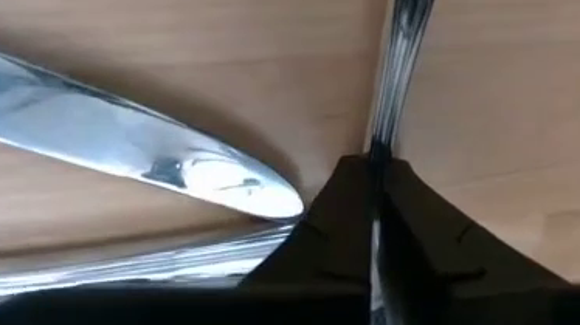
- Between saying the knife blade at pixel (45, 119) is on the photo's right and saying it is on the photo's left, which is accurate, the first or the second?
- the second
- Is the knife blade at pixel (45, 119) neither left of the centre nor in the exact middle of the photo?
- no
